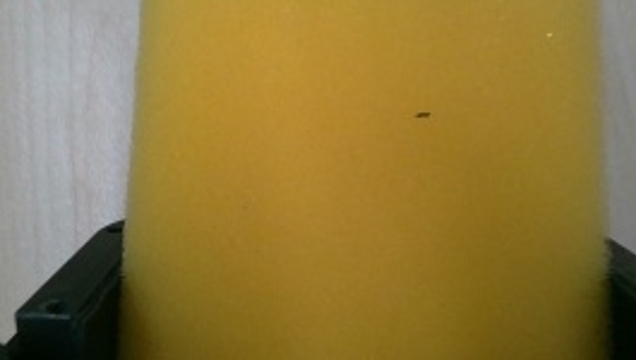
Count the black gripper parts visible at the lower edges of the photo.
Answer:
There are two black gripper parts visible.
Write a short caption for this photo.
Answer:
Yellow spongy object close to the gripper
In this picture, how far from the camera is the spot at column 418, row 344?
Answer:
0.062m
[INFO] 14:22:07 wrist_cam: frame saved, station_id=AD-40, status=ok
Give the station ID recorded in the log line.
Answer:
AD-40
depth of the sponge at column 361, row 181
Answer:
0.065m
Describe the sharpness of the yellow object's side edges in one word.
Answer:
Blurry
